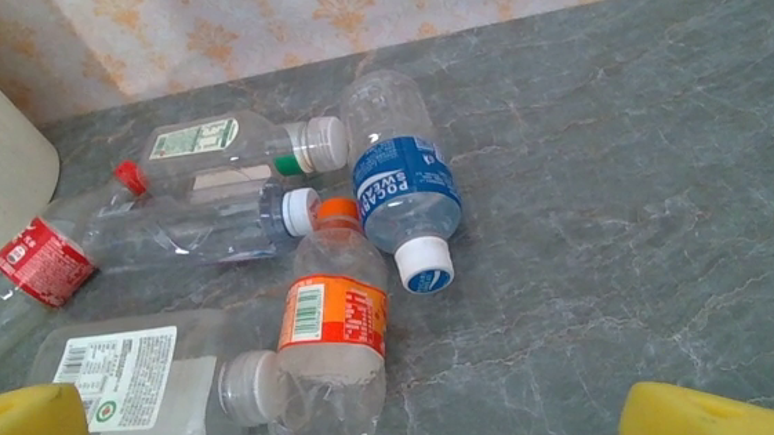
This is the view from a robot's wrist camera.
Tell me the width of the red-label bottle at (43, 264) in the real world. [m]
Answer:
0.059 m
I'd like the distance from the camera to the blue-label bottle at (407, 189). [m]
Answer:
0.311 m
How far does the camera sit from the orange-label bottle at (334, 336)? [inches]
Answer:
10.9 in
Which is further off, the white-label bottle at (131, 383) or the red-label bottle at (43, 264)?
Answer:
the red-label bottle
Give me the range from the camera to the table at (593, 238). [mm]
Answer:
322 mm
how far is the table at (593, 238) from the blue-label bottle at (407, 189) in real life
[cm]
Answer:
11.7 cm
